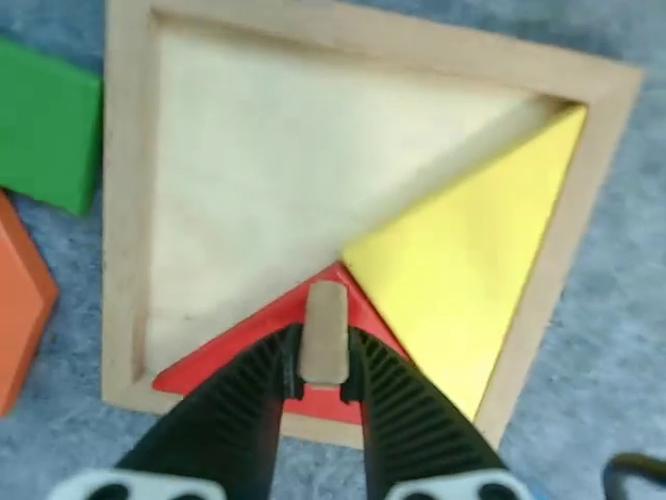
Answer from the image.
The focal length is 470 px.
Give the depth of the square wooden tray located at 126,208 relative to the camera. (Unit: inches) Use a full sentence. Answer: Along the camera's viewing axis, the square wooden tray located at 126,208 is 5 inches out.
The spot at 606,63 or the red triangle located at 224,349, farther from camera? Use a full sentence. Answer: Between the spot at 606,63 and the red triangle located at 224,349, the one lying at greater depth is the red triangle located at 224,349.
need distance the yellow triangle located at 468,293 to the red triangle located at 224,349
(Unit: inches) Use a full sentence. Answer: The 3D distance between the yellow triangle located at 468,293 and the red triangle located at 224,349 comes to 3 inches.
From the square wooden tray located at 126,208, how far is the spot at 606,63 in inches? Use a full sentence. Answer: Measured point to point, the square wooden tray located at 126,208 and the spot at 606,63 are 5 inches apart.
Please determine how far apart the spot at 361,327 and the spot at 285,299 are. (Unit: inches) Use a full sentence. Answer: The vector from the spot at 361,327 to the spot at 285,299 has a length of 1 inch.
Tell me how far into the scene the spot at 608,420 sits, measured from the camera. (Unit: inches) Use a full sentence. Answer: The spot at 608,420 sits 6 inches from the camera.
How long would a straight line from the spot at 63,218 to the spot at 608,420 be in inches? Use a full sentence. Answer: The Euclidean distance from the spot at 63,218 to the spot at 608,420 measures 7 inches.
